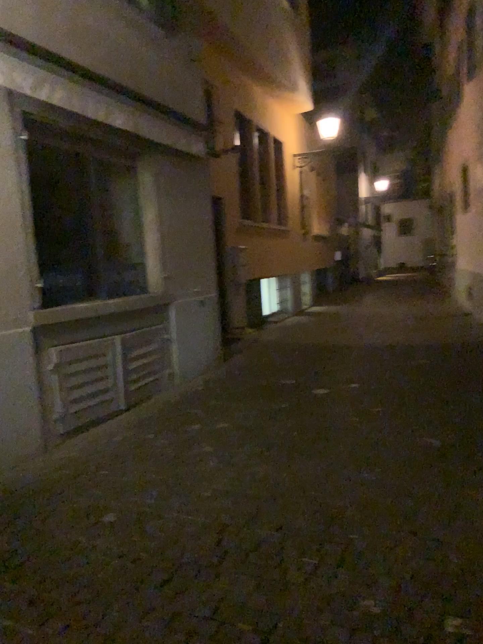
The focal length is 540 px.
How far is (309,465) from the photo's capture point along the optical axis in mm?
3916

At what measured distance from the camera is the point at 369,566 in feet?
8.71

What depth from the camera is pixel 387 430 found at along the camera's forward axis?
4.56m

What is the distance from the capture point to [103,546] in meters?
2.87

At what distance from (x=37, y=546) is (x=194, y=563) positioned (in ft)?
2.87

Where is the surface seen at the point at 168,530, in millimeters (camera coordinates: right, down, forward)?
(-405, 1217, 3021)

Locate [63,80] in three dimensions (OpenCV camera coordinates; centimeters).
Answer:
(-143, -188, 430)

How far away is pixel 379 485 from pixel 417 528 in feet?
1.86

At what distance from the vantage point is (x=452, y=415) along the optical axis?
4.77m

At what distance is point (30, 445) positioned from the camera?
165 inches

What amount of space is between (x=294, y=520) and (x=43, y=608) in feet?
4.62

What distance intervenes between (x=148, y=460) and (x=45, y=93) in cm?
293

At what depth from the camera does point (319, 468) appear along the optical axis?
3867 mm

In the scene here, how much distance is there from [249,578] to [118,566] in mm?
666

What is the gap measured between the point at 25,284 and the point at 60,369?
835 millimetres

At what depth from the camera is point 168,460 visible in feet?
13.2

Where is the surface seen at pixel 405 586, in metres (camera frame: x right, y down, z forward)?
(0.77, 1.26, 2.49)

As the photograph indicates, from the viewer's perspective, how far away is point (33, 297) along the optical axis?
14.3 feet
